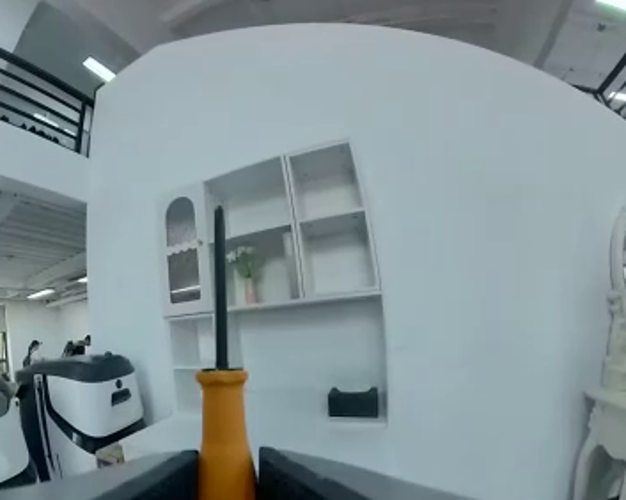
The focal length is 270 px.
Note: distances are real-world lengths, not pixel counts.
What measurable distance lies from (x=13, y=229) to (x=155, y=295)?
7.276 feet

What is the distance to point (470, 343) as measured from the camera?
0.931 meters

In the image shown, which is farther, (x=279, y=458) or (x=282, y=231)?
(x=282, y=231)

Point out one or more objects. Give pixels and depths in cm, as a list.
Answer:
- screwdriver (227, 476): 7.6 cm

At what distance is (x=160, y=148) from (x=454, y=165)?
165.5cm

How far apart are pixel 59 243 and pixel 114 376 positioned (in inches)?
103.26

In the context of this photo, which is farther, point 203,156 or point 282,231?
point 203,156

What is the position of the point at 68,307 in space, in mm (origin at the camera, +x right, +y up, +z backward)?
(-4859, -905, -3835)

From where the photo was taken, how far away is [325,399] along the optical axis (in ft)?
3.696

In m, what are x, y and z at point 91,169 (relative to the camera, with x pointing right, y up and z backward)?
(-1.806, 0.826, -1.827)

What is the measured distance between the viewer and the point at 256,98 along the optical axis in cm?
148.6

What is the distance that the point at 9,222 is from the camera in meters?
1.606

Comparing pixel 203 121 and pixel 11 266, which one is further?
pixel 11 266

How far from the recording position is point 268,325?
126.2cm

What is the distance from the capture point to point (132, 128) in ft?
5.727

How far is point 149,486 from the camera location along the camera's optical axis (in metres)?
0.050

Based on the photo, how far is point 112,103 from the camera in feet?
6.305

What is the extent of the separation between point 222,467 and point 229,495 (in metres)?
0.014
